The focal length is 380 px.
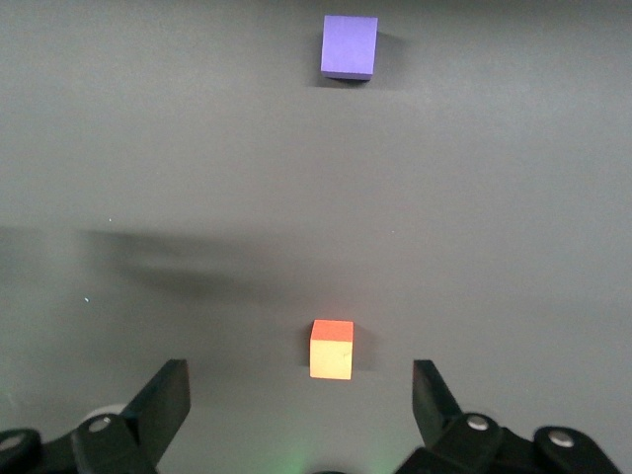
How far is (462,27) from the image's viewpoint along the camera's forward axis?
1.536 ft

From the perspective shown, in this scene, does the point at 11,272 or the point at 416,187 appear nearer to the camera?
the point at 416,187

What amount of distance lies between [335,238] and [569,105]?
34.8cm

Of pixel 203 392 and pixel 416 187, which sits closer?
pixel 416 187

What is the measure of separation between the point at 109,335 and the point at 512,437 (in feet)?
2.23

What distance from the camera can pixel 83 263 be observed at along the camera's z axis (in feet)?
2.00

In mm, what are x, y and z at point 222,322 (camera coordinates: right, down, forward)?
(-154, 135, 613)

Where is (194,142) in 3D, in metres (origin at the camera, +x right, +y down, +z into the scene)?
(-0.176, -0.136, 0.539)

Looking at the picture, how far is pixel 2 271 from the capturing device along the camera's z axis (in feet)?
2.06

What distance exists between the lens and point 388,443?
64.6 centimetres

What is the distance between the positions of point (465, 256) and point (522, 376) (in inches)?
8.72

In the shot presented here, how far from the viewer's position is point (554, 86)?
47.6 centimetres

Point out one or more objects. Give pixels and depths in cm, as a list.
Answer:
- orange block (333, 350): 54.1 cm
- purple block (348, 46): 43.2 cm

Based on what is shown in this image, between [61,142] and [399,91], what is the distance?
49.1cm

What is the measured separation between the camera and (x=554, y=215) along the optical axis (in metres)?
0.52

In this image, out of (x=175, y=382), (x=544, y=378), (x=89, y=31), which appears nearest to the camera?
(x=175, y=382)

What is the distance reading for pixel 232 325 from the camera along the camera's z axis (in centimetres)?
61.3

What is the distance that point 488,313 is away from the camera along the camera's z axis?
0.57 m
